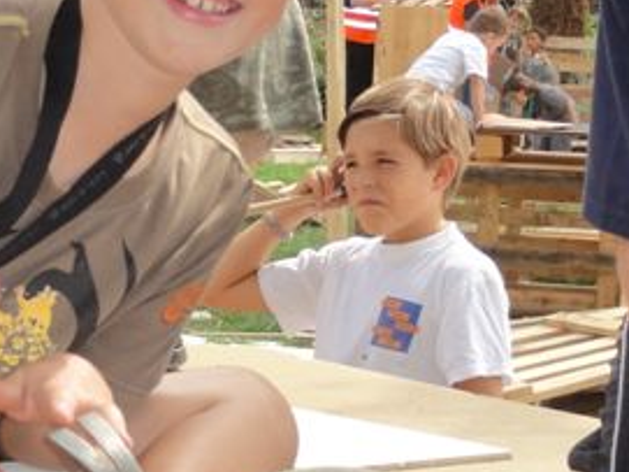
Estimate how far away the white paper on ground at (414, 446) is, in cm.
324.4
